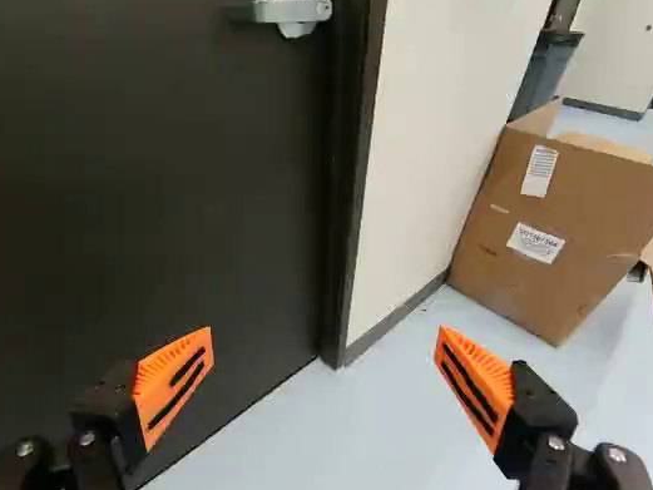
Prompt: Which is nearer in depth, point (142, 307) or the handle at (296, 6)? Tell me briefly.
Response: Going with the handle at (296, 6).

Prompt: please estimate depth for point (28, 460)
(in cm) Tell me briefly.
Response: Close to 8.6cm.

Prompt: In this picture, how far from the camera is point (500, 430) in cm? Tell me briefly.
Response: Somewhere near 11.5cm.

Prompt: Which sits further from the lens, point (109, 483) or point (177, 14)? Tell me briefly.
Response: Looks like point (177, 14).

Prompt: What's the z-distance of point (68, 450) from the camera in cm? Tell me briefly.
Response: 9.1cm.

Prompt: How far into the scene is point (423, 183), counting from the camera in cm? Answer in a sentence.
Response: It's about 81.5cm away.

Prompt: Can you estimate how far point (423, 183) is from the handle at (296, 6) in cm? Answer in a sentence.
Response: It's about 53.0cm.

